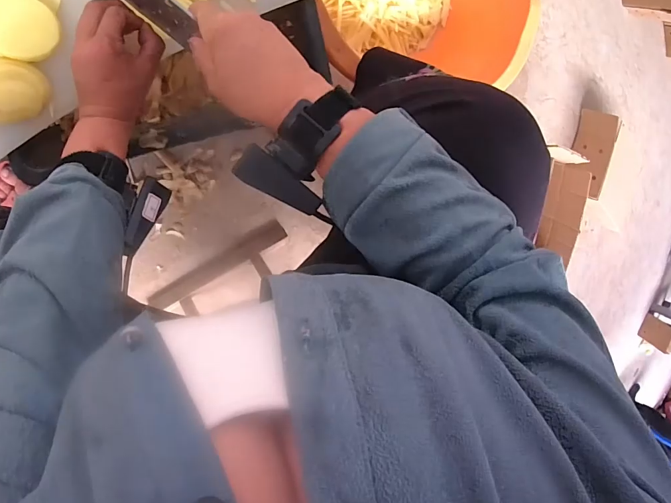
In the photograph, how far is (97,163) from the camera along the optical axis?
0.911 feet

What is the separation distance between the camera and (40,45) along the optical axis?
0.271m

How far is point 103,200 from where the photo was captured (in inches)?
10.44

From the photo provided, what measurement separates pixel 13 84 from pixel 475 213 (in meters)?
0.421

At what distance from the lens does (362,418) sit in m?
0.159

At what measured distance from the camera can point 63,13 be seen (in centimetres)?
28.1

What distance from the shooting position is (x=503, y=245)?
0.264m

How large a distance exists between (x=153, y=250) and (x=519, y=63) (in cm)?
75.6

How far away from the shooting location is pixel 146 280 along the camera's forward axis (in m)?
0.688

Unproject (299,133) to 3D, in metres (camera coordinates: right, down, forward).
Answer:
(-0.023, -0.080, 0.270)

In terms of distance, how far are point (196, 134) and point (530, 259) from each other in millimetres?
346

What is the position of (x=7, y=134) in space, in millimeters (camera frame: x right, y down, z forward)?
(-319, -121, 296)

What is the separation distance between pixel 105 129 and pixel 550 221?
35.47 inches

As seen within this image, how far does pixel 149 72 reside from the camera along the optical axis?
0.313 meters

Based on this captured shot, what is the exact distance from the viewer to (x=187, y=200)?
673 mm

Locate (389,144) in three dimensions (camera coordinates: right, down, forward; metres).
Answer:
(0.039, -0.071, 0.270)

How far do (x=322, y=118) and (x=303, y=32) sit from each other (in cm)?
21.1
